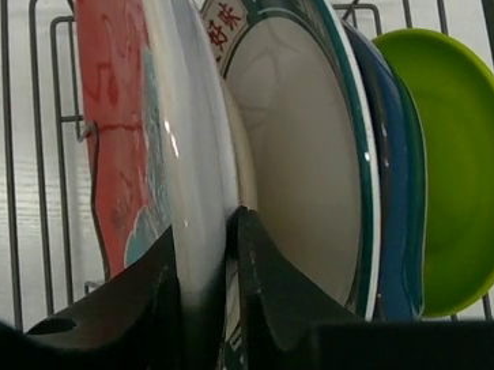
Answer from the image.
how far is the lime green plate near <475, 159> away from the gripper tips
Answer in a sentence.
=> The distance from the fingertips to the lime green plate near <475, 159> is 15.0 cm.
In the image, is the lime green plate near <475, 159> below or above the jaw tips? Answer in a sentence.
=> The lime green plate near <475, 159> appears above the jaw tips in the image.
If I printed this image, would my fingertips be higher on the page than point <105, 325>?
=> Yes.
